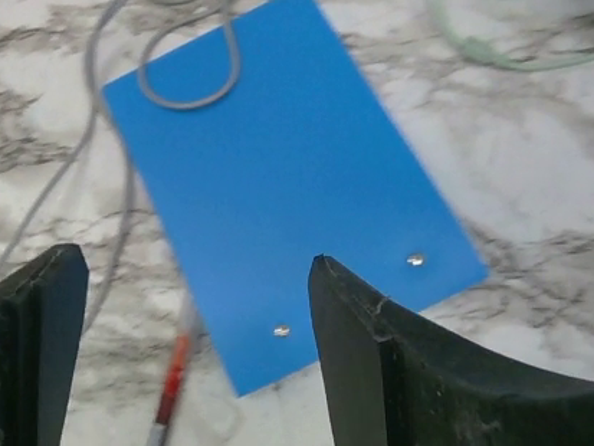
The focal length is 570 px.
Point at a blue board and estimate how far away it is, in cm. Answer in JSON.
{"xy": [295, 170], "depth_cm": 35.5}
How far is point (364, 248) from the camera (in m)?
0.334
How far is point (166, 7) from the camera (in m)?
0.407
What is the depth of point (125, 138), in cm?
38.4
